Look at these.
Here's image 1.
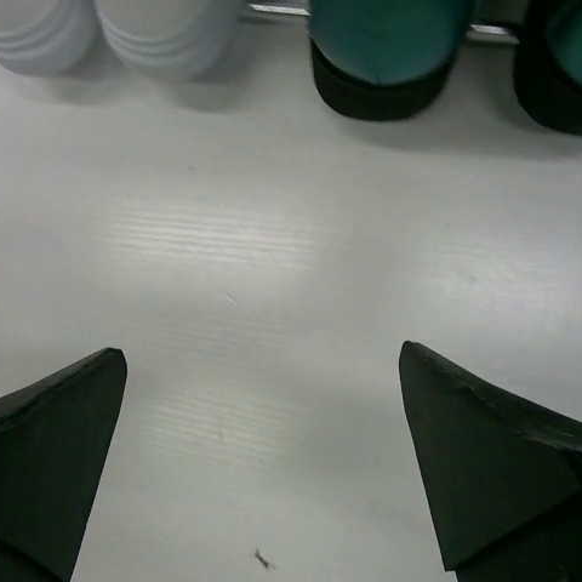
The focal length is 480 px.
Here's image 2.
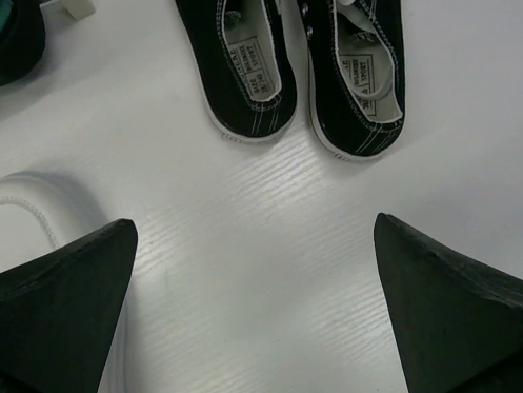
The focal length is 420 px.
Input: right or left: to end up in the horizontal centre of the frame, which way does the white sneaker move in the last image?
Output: Right
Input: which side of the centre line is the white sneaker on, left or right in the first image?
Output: Left
